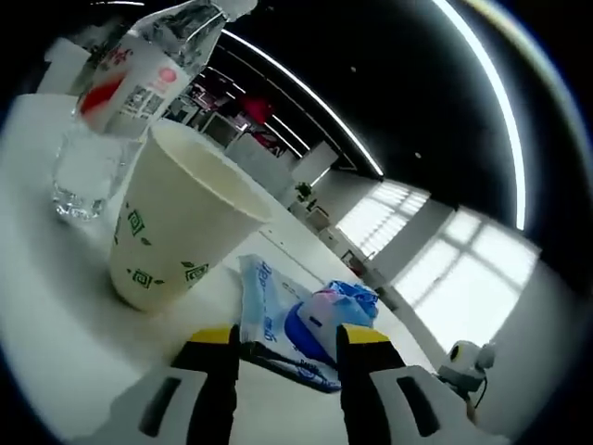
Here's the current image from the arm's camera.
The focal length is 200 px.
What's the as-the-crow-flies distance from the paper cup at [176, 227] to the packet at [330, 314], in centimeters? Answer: 16.3 cm
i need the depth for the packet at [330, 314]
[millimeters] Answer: 178 mm
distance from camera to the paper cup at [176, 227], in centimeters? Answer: 5.9 cm
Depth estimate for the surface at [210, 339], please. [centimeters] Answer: 8.3 cm
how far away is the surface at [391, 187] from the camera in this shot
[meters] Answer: 4.040 m
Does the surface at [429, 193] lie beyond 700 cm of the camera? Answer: no
